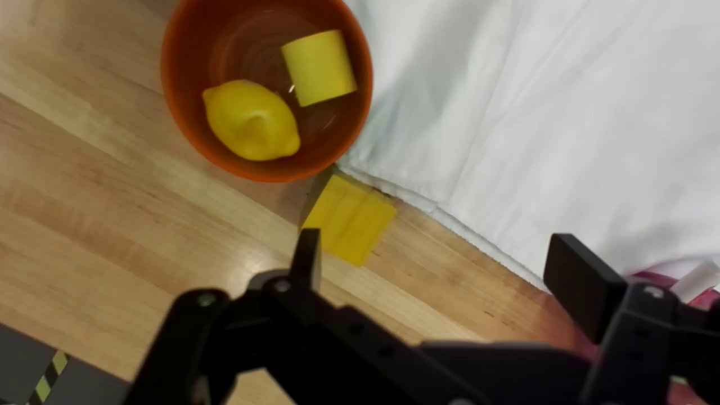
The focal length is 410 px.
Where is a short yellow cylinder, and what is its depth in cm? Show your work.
Position in the image: (320, 68)
Edge pixels: (309, 35), (329, 99)
Size in pixels = √((329 - 309)² + (99 - 35)²) = 67 px
Real size ≈ 3.6 cm
Distance = focal length × real size / size in pixels = 410 × 3.6 / 67 = 22.0 cm
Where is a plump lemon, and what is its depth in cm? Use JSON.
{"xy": [254, 121], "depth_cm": 23.3}
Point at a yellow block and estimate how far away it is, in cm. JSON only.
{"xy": [352, 220], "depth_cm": 27.5}
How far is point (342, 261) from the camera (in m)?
0.337
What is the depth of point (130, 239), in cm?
32.0
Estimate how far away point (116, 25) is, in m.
0.278
